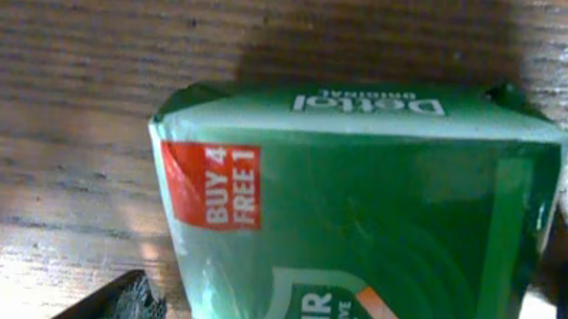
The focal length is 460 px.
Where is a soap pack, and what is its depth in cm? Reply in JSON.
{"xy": [354, 214], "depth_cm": 5.9}
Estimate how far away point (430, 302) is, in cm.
6.3
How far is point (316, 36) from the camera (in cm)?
7.9
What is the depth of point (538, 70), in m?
0.080
